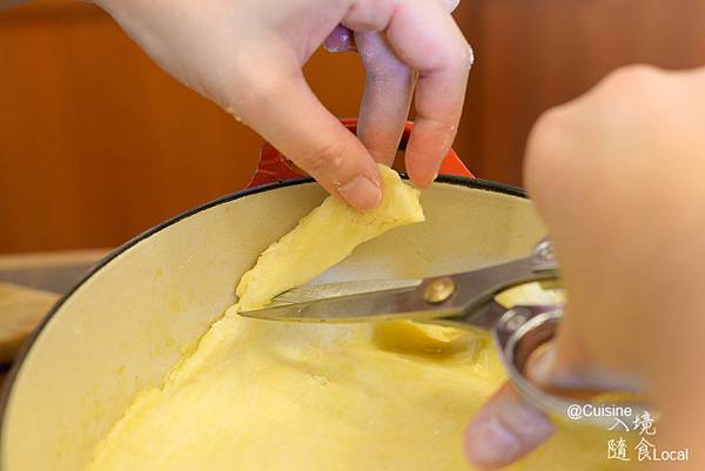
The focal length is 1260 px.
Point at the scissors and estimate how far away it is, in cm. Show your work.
Position in the image: (462, 311)
Opposite edges: (243, 311), (645, 406)
Size in pixels = √((645 - 243)² + (406 - 311)²) = 413 px
Real size ≈ 15.5 cm
Distance from the camera = focal length · real size / size in pixels = 1260 · 15.5 / 413 = 47.3 cm
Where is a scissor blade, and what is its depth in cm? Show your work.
Position in the image: (360, 308)
Opposite edges: (240, 313), (458, 305)
Size in pixels = √((458 - 240)² + (313 - 305)²) = 218 px
Real size ≈ 8.9 cm
Distance from the camera = focal length · real size / size in pixels = 1260 · 8.9 / 218 = 51.4 cm
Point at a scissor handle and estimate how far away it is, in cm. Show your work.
Position in the image: (562, 403)
Opposite edges: (496, 304), (613, 425)
Size in pixels = √((613 - 496)² + (425 - 304)²) = 168 px
Real size ≈ 5.7 cm
Distance from the camera = focal length · real size / size in pixels = 1260 · 5.7 / 168 = 42.8 cm
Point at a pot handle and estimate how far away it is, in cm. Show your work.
Position in the image: (290, 170)
Opposite edges: (257, 166), (455, 154)
Size in pixels = √((455 - 257)² + (166 - 154)²) = 198 px
Real size ≈ 9.4 cm
Distance from the camera = focal length · real size / size in pixels = 1260 · 9.4 / 198 = 59.8 cm
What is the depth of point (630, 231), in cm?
37.3
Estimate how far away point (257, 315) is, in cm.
56.9
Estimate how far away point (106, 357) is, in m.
0.533
